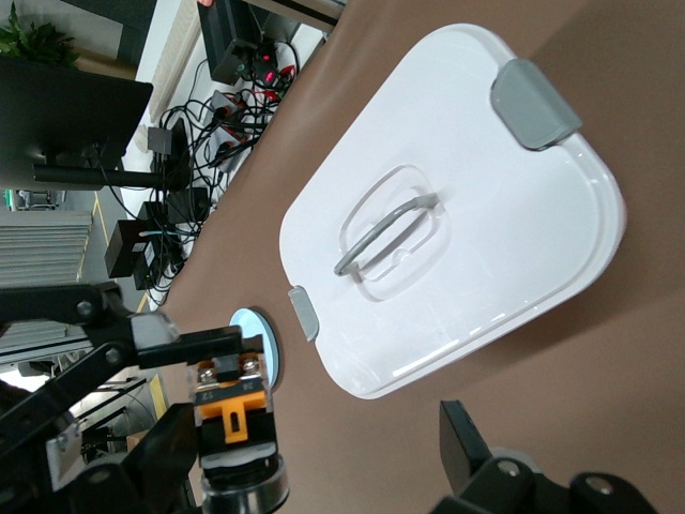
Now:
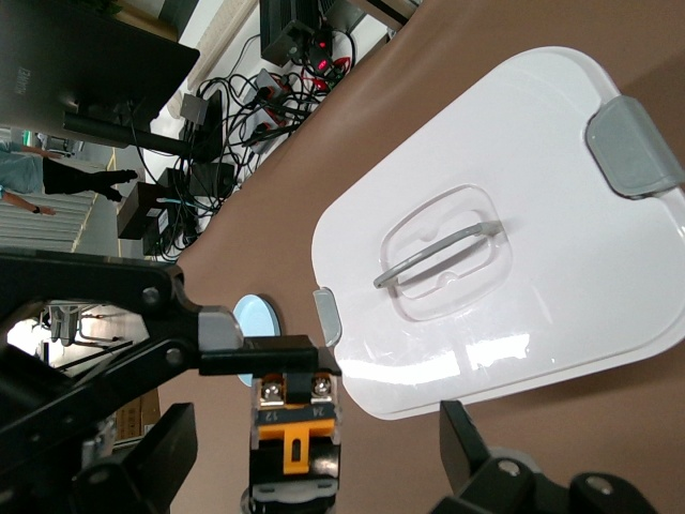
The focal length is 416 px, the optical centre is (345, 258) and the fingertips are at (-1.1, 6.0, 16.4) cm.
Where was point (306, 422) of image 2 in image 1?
[239, 396]
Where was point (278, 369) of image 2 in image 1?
[207, 355]
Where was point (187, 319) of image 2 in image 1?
[122, 324]
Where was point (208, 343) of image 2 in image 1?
[143, 341]
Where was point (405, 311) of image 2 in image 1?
[370, 293]
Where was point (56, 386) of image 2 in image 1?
[21, 398]
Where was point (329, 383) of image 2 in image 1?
[256, 361]
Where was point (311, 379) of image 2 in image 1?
[238, 359]
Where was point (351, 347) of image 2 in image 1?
[330, 337]
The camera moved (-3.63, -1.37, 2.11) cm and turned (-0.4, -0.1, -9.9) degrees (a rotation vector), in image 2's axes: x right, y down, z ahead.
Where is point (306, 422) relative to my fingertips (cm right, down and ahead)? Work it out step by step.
In image 1: (239, 396)
Lens distortion: small
With the camera's turn undone = (239, 396) rotated by (0.4, 0.1, 9.9) degrees = (218, 373)
Disparity in x = 218 - 306 = -88 px
Pixels from centre = 218 - 345 = -127 px
Depth = (focal length * move right - pixels from centre * move ahead) / disparity = (416 * (-3.63) - (-127) * 2.11) / (-88) = (-1510.08 - (-267.97)) / (-88) = -1242.11 / (-88) = 14.1 cm
Right of the camera = (x - centre x) * depth / focal length = (306 - 345) * 14.1 / 416 = -1.3 cm
Down from the camera = (y - centre y) * depth / focal length = (422 - 258) * 14.1 / 416 = 5.6 cm
Offset = (right, down, depth) - fingertips = (-1.3, 5.6, 14.1) - (-1.1, 6.0, 16.4) = (-0.2, -0.4, -2.3) cm
Is that point where the fingertips would close? yes
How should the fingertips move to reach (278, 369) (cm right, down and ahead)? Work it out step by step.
In image 1: (207, 355)
Lens distortion: small
With the camera's turn undone = (207, 355) rotated by (0.4, 0.1, 9.9) degrees = (194, 327)
Disparity in x = 194 - 278 = -84 px
Pixels from centre = 194 - 345 = -151 px
Depth = (focal length * move right - pixels from centre * move ahead) / disparity = (416 * (-3.63) - (-151) * 2.11) / (-84) = (-1510.08 - (-318.61)) / (-84) = -1191.47 / (-84) = 14.2 cm
Right of the camera = (x - centre x) * depth / focal length = (278 - 345) * 14.2 / 416 = -2.3 cm
Down from the camera = (y - centre y) * depth / focal length = (369 - 258) * 14.2 / 416 = 3.8 cm
Offset = (right, down, depth) - fingertips = (-2.3, 3.8, 14.2) - (-1.1, 6.0, 16.4) = (-1.2, -2.2, -2.2) cm
Is that point where the fingertips would close? no
